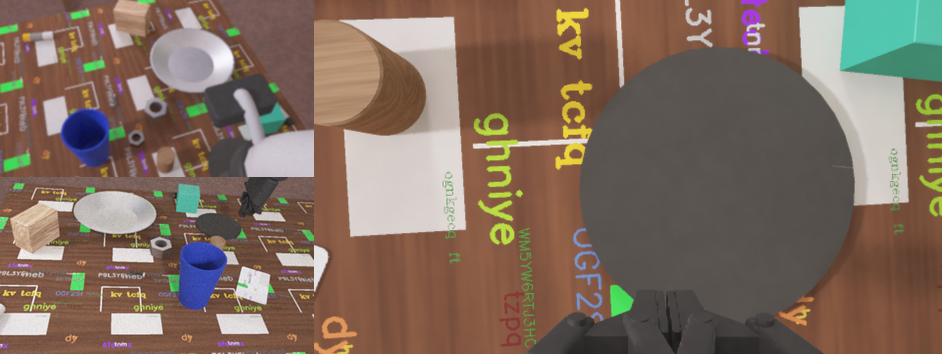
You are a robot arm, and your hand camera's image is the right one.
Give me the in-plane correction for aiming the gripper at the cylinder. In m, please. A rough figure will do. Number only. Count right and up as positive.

[-0.08, 0.06]

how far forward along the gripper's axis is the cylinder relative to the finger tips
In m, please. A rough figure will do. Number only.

0.01

